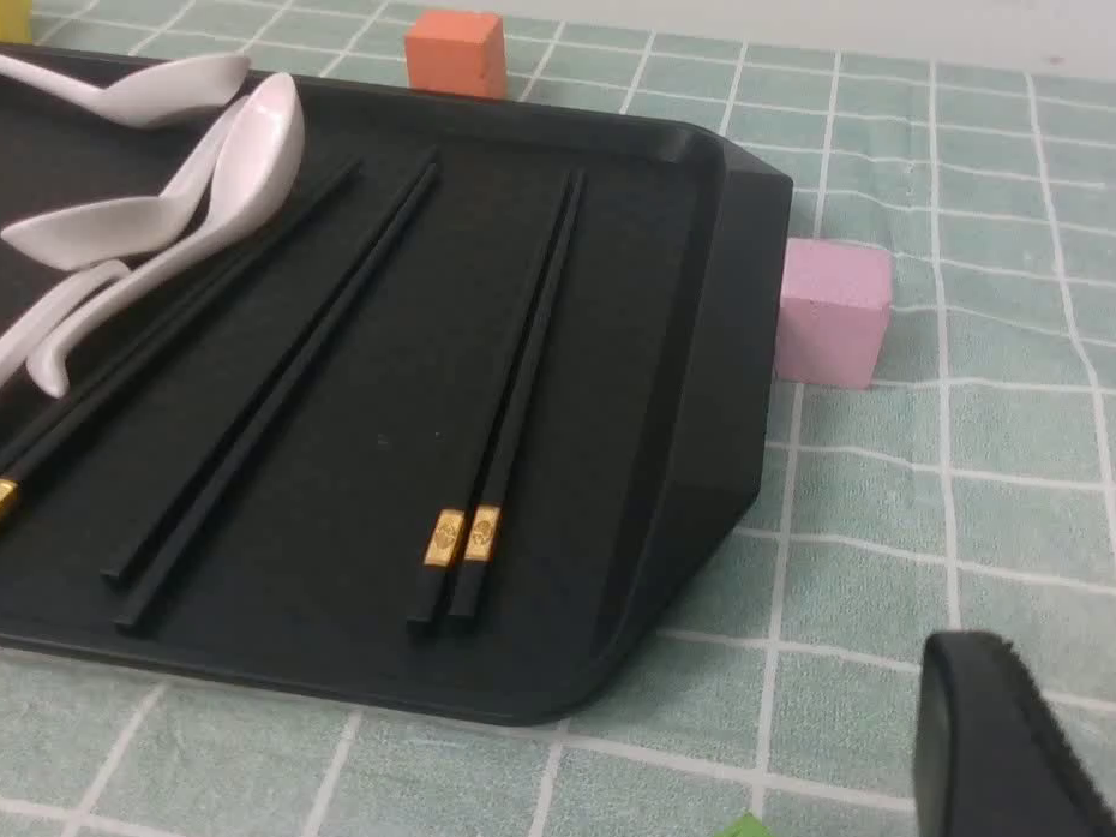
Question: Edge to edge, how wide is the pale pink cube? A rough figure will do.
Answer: Approximately 3 cm.

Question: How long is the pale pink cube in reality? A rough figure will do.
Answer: About 5 cm, I think.

